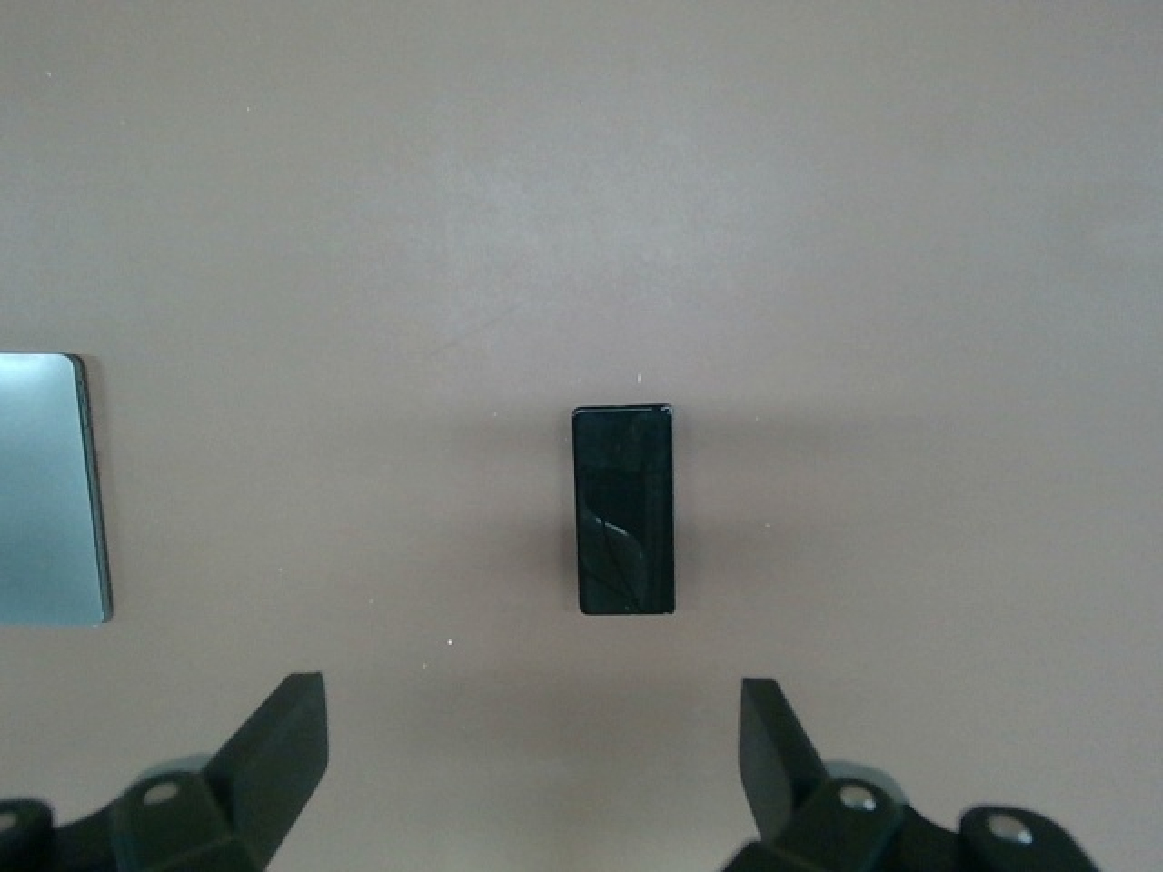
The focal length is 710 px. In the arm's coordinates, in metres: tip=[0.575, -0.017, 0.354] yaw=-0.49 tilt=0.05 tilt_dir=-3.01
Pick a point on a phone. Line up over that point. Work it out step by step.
Phone: pixel (624, 444)
Spot straight below the gripper: (586, 451)
Error right in the image ~ 0.028 m
Error up in the image ~ 0.006 m
Image right, in the arm's axes = (cos(yaw), sin(yaw)) = (cos(-0.49), sin(-0.49)) = (0.882, -0.471)
Image up, in the arm's axes = (-sin(yaw), cos(yaw)) = (0.471, 0.882)
Move = error right * image right + error up * image up = 0.028 * (0.882, -0.471) + 0.006 * (0.471, 0.882) = (0.028, -0.008) m
Target = tip + move = (0.575, -0.017) + (0.028, -0.008) = (0.603, -0.025) m
Distance to move = sqrt(0.028**2 + (-0.008)**2) = 0.029 m
Lined up already (within 0.02 m)? 0.029 >= 0.02, so no
